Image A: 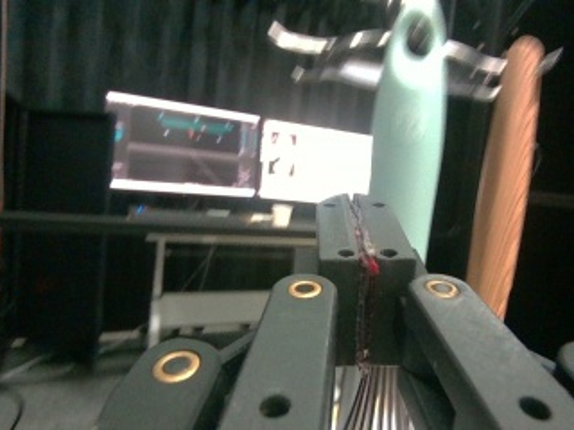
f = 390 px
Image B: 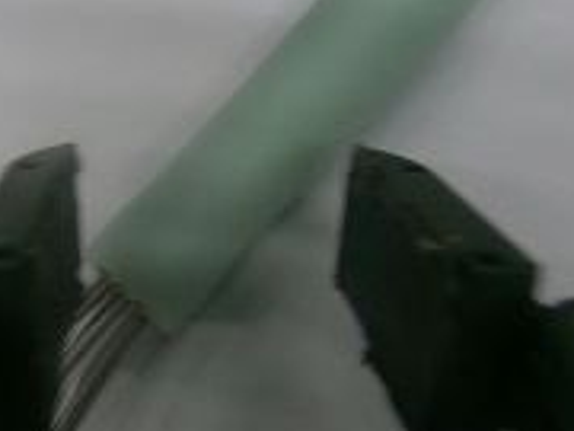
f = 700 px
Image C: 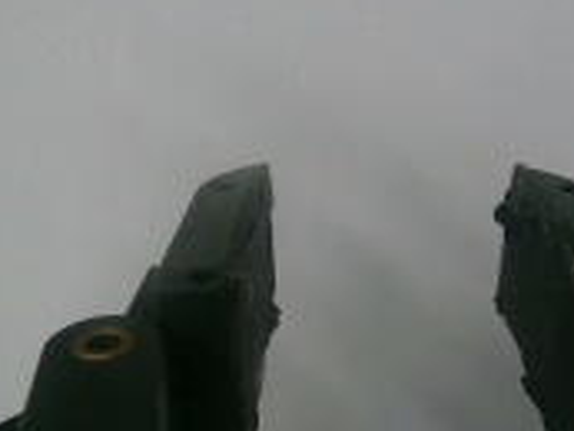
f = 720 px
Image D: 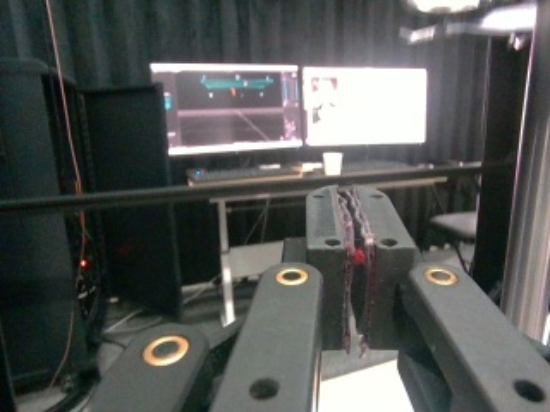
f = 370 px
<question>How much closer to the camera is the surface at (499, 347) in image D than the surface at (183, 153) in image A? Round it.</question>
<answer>153cm.</answer>
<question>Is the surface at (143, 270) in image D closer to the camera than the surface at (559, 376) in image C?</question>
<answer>No.</answer>
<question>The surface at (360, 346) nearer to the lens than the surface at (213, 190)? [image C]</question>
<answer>No.</answer>
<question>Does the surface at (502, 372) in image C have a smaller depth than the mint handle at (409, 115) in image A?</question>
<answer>Yes.</answer>
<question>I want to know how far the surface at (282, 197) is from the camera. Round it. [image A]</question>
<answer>About 176cm.</answer>
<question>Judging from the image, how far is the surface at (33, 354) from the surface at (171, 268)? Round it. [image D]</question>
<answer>About 54cm.</answer>
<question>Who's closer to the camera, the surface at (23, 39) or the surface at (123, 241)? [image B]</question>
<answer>The surface at (123, 241).</answer>
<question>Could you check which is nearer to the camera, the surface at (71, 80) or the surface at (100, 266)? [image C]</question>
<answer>The surface at (100, 266).</answer>
